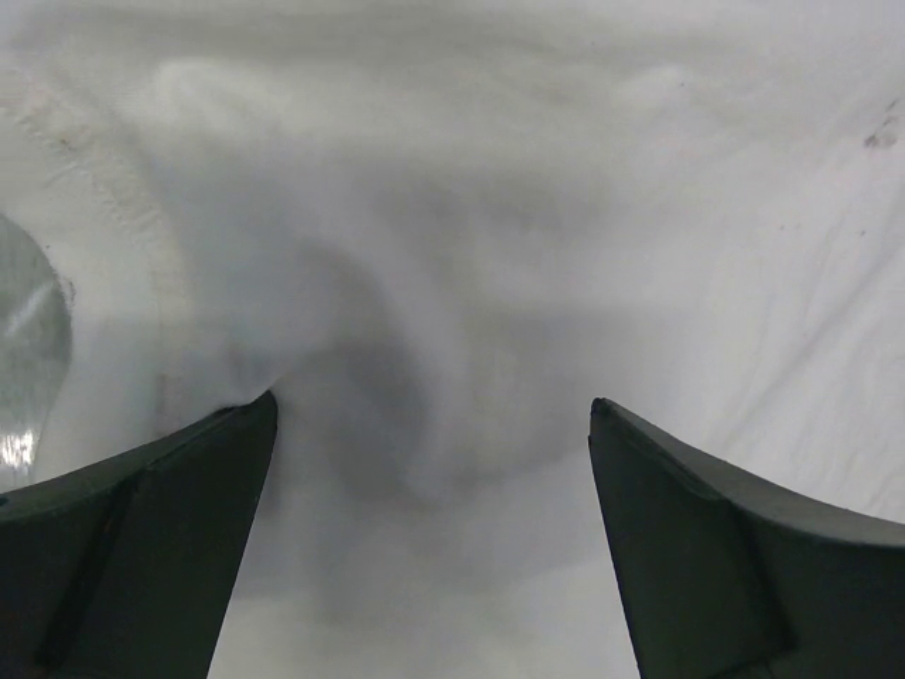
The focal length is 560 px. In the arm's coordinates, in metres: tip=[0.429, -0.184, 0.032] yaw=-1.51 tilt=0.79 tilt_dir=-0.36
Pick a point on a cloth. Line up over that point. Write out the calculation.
Cloth: at (447, 222)
Spot straight below the gripper: (407, 392)
Gap right in the image ≈ 0.011 m
Gap up in the image ≈ 0.050 m
Image right, in the arm's axes = (cos(yaw), sin(yaw)) = (cos(-1.51), sin(-1.51)) = (0.061, -0.998)
Image up, in the arm's axes = (-sin(yaw), cos(yaw)) = (0.998, 0.061)
Move = gap right · image right + gap up · image up = 0.011 · (0.061, -0.998) + 0.050 · (0.998, 0.061) = (0.051, -0.008) m
Goal = tip + move = (0.429, -0.184) + (0.051, -0.008) = (0.480, -0.192) m
Distance to move = √(0.051² + (-0.008)²) = 0.052 m
Lined up before the move (within 0.02 m)? 0.052 ≥ 0.02, so no
